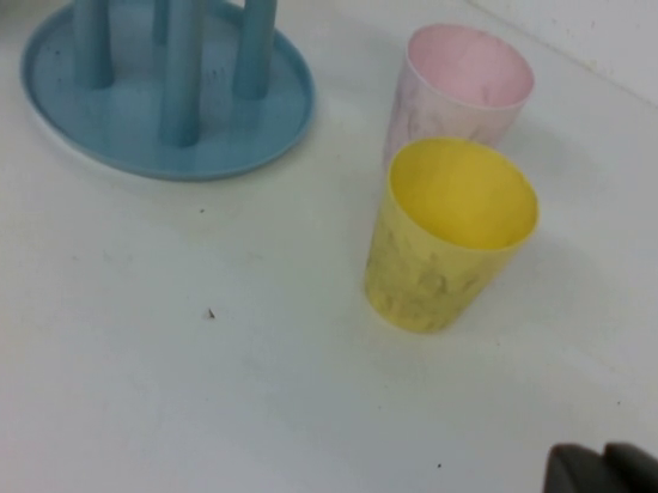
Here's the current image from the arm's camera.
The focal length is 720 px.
would the yellow cup seen at (460, 206) be more than 100 mm across
(Y/N)

N

I'd like the real length of the yellow cup seen at (460, 206), please.

Best guess, 102 mm.

